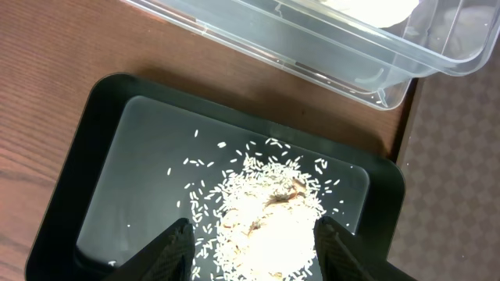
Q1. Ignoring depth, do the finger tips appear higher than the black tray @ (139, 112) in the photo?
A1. no

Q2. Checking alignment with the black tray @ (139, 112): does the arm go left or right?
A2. left

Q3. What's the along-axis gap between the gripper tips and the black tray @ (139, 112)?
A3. around 15.6 centimeters

